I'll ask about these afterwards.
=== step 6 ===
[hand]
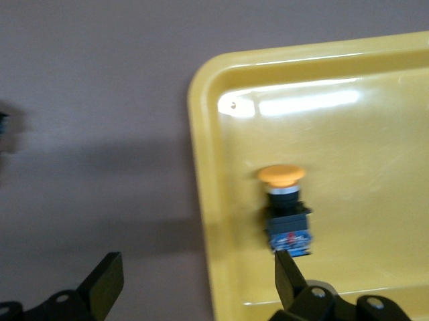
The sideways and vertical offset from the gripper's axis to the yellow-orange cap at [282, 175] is 6.7 centimetres to the right and 4.1 centimetres up.
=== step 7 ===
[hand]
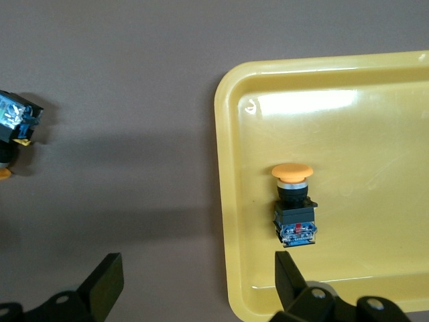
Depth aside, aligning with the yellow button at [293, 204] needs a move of 8.7 centimetres to the right and 0.8 centimetres up.
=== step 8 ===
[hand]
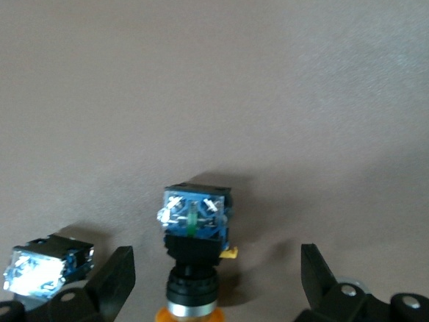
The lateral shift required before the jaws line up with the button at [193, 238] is 1.2 centimetres to the left.
